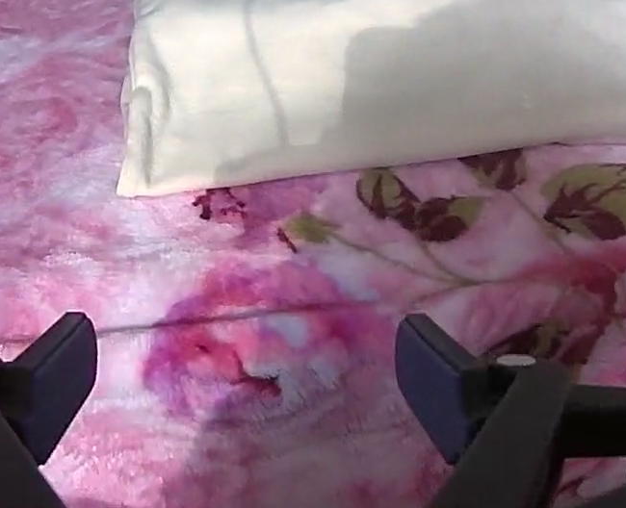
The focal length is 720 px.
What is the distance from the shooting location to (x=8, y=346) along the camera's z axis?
26.8 cm

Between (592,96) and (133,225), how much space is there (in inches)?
9.42

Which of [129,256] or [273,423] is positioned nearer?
[273,423]

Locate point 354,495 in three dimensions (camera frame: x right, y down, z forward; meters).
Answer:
(0.016, 0.085, 0.240)

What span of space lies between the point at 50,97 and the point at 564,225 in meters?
0.286

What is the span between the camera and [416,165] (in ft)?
1.106

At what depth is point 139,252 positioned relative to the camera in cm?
29.9

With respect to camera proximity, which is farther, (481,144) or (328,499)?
(481,144)

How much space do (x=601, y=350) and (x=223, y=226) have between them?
172 mm

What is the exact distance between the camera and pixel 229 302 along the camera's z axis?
11.32 inches

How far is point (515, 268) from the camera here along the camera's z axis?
300 mm

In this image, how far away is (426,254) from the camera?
0.303m

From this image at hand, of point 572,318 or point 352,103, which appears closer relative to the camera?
point 572,318

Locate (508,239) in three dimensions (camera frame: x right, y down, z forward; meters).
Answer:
(0.086, -0.005, 0.307)

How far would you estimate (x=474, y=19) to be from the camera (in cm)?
36.3

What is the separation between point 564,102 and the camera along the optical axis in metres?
0.344

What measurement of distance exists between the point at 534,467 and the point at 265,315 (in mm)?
213

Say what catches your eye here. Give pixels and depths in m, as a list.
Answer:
- folded cream garment (416, 49): 0.356 m
